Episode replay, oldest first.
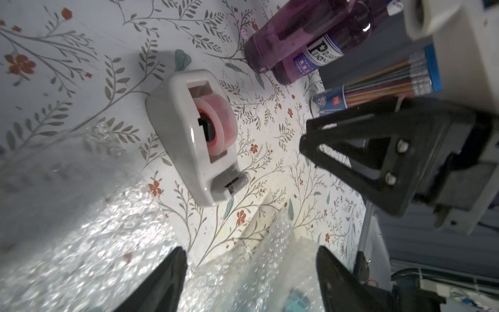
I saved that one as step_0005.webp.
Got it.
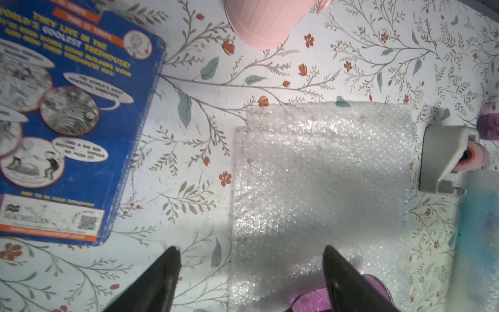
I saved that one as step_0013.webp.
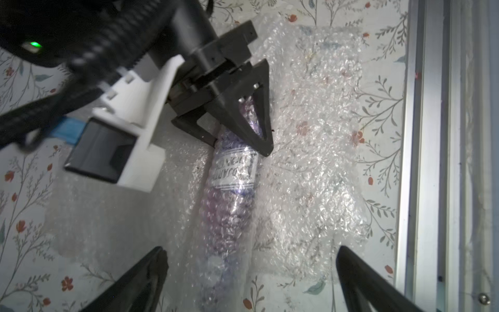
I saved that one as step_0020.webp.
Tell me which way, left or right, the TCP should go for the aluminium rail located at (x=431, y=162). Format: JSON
{"answer": "right"}
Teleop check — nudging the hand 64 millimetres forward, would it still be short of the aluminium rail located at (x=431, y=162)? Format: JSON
{"answer": true}
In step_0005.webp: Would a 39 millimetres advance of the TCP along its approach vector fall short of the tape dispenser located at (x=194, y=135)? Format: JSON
{"answer": true}
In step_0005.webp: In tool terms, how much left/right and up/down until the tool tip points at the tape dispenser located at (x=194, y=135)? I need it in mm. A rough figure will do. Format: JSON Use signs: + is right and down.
{"right_mm": -45, "down_mm": -37}
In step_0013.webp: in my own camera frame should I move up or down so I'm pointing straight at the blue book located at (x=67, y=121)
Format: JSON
{"answer": "up"}
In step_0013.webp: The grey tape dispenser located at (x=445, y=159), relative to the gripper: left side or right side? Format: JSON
{"answer": "right"}
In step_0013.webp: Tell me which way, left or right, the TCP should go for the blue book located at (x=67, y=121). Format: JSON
{"answer": "left"}
